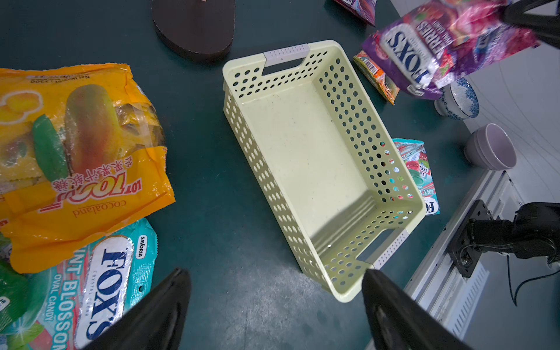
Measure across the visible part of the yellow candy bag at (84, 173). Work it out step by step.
True size ~ 17.2 cm
Edge pixels: (79, 65), (88, 243)
Size in pixels = sqrt((88 - 79)**2 + (243 - 65)**2) = 178 px
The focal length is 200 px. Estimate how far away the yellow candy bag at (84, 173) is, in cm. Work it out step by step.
Distance = focal length * true size / size in pixels = 200 * 17.2 / 178 = 19.3 cm
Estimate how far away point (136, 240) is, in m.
0.215
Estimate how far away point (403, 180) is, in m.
0.310
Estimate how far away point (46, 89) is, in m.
0.173
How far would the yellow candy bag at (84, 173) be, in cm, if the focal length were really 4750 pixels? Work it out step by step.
Distance = focal length * true size / size in pixels = 4750 * 17.2 / 178 = 459.0 cm
